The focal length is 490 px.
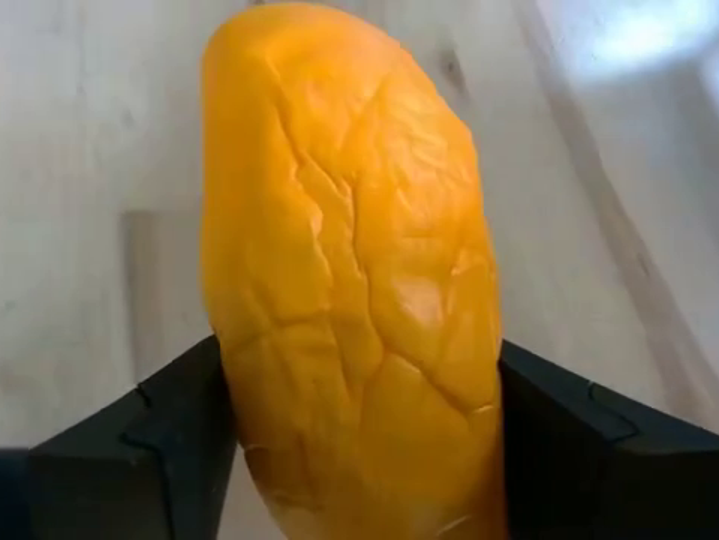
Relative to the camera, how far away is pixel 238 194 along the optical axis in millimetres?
77

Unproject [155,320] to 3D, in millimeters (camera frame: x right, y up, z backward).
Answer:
(-61, -15, -142)

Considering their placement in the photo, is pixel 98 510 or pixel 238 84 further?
pixel 238 84

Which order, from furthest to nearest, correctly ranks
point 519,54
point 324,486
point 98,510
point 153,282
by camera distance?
point 519,54 > point 153,282 > point 324,486 > point 98,510

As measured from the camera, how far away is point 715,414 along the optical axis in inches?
6.62

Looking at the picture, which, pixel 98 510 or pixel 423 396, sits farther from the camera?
pixel 423 396

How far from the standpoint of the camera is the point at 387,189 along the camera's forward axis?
0.249 feet

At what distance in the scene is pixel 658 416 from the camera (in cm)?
6.9

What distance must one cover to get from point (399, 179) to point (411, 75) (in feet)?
0.073

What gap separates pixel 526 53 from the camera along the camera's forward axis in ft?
0.668

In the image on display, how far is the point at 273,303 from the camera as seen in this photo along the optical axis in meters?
0.072

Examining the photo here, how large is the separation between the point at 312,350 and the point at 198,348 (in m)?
0.030

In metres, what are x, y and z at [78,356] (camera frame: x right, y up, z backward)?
(-0.081, -0.025, -0.134)

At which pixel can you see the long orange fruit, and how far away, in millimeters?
(354, 270), 73 millimeters

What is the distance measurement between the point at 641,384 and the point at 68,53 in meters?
0.226

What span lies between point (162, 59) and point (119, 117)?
1.12 inches

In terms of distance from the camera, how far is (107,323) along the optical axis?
138 millimetres

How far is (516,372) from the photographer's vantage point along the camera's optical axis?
8.3cm
